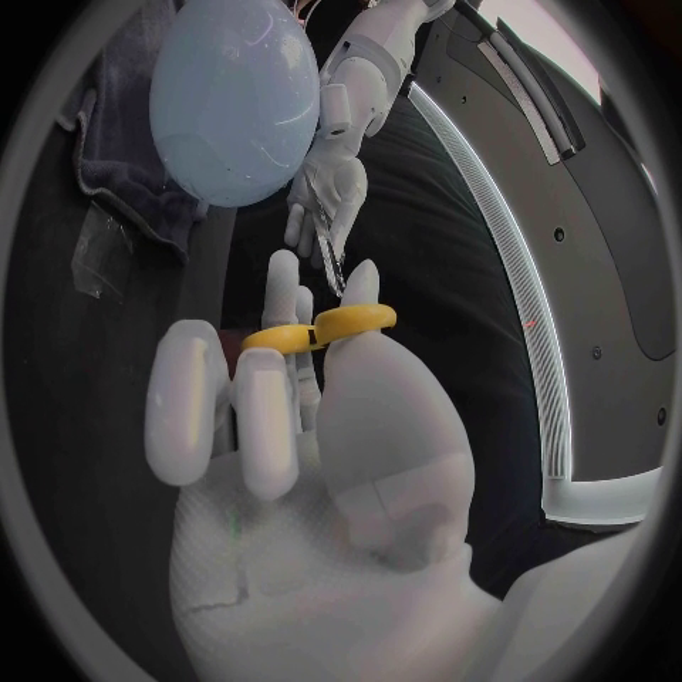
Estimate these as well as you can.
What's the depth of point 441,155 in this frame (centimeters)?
121.6 cm, roughly.
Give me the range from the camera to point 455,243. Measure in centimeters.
The camera is 96.5 cm from point 455,243.
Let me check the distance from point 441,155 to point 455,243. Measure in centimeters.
I'd say 88.2 cm.
